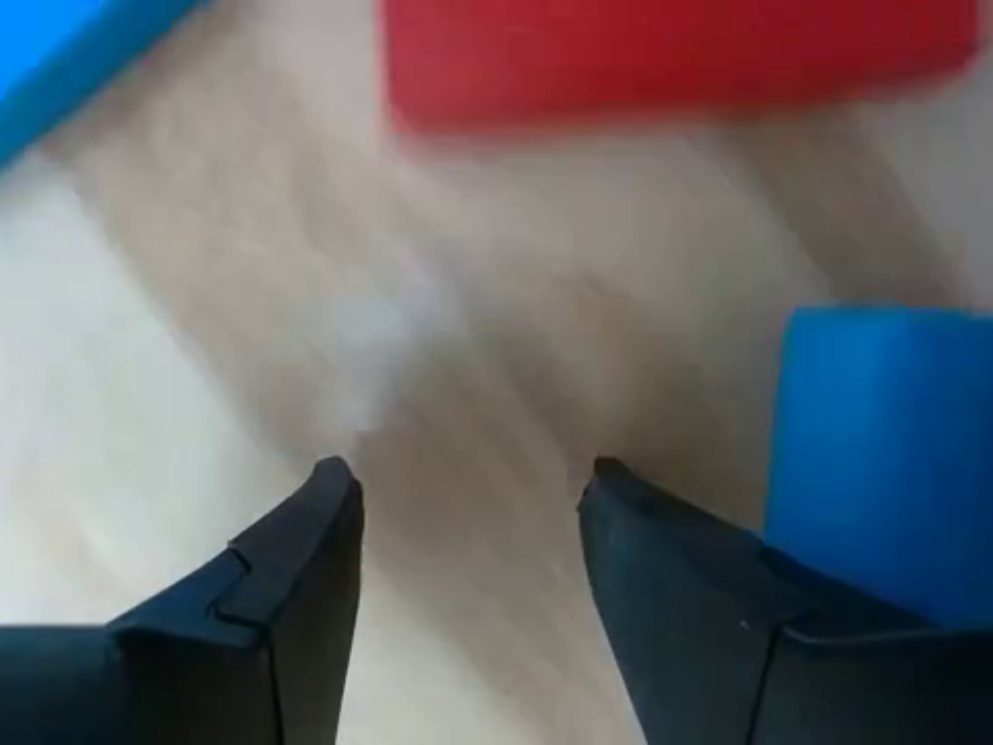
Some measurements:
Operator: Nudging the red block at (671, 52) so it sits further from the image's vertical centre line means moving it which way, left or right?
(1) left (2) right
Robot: (2) right
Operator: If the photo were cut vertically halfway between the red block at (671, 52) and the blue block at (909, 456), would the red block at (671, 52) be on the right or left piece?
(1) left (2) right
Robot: (1) left
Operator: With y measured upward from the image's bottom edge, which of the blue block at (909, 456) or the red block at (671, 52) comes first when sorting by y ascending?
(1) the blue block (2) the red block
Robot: (1) the blue block
